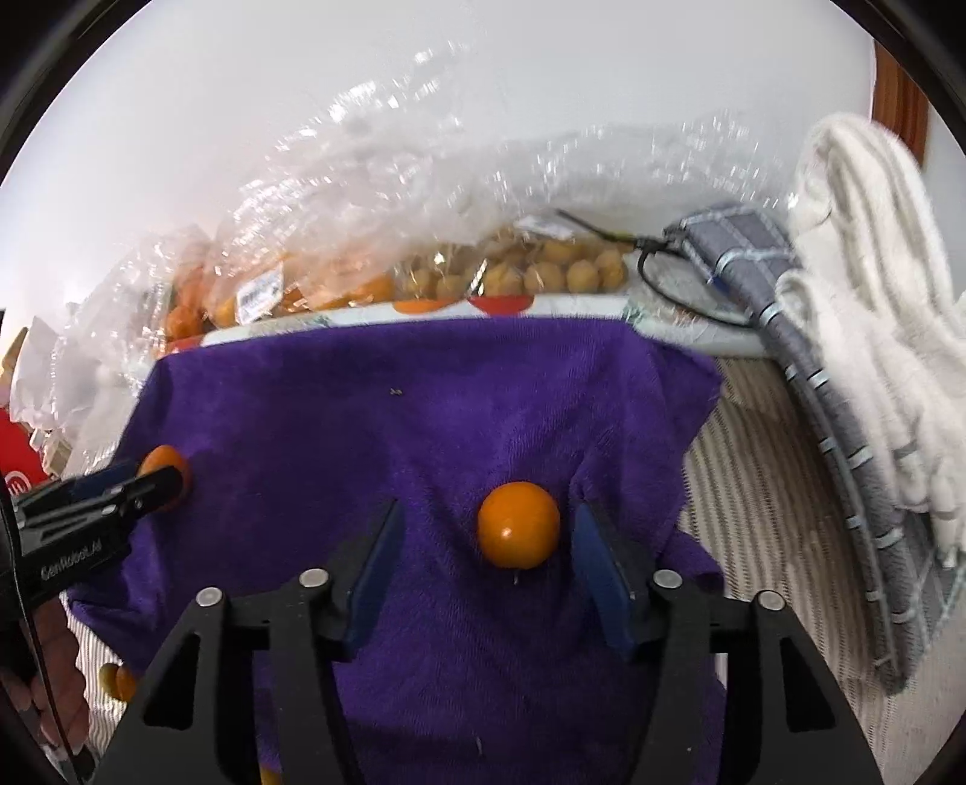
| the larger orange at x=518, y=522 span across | 3 cm. |
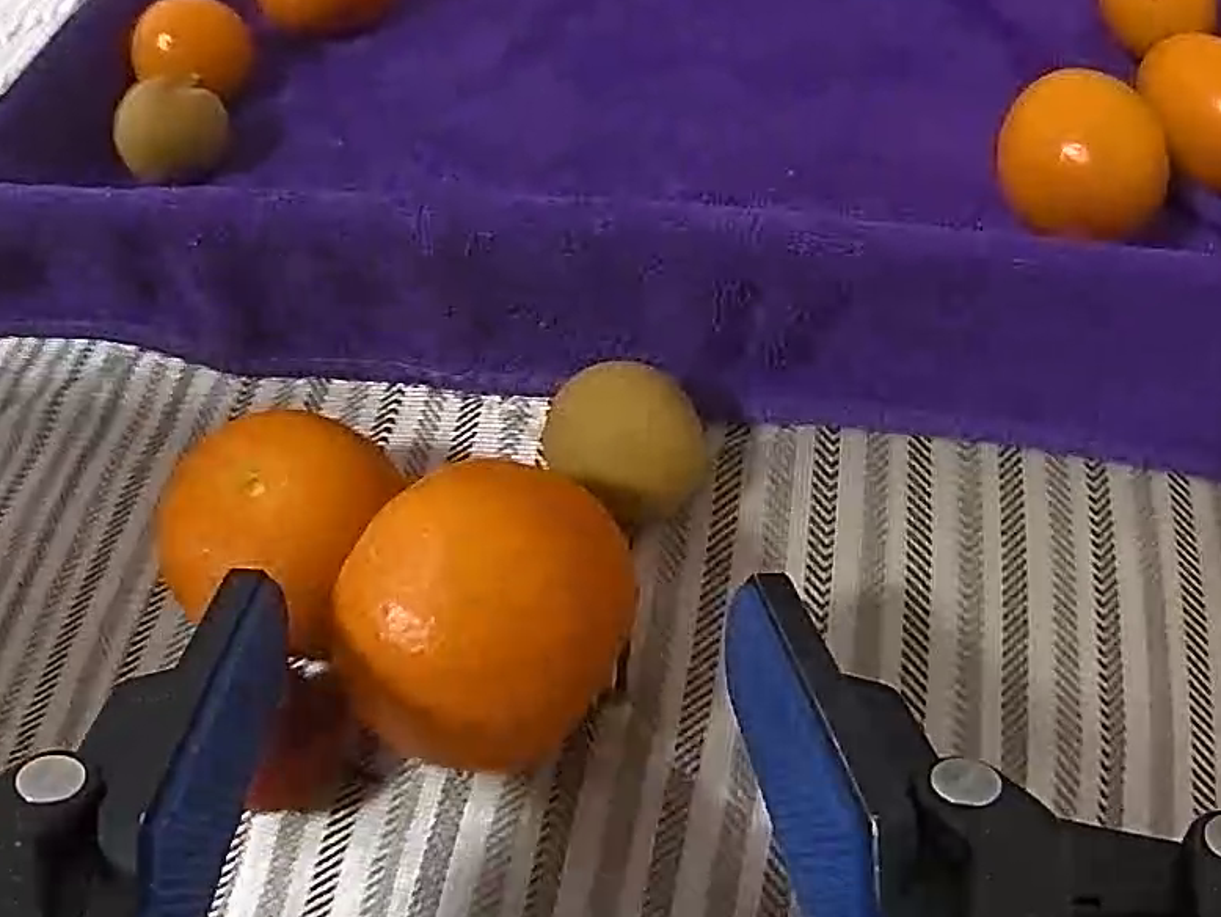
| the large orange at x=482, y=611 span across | 4 cm. |
